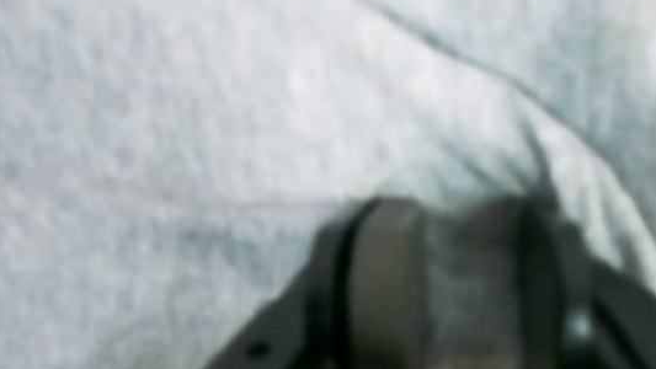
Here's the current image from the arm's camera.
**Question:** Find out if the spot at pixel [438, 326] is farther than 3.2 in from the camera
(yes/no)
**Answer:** yes

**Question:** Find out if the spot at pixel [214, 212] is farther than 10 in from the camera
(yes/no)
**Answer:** no

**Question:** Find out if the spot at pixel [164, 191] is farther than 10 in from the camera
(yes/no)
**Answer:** no

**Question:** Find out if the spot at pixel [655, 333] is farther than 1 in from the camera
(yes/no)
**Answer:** yes

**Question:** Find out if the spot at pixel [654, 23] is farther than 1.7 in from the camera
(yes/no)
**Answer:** yes

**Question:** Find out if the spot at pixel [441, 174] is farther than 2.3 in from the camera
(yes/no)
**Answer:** yes

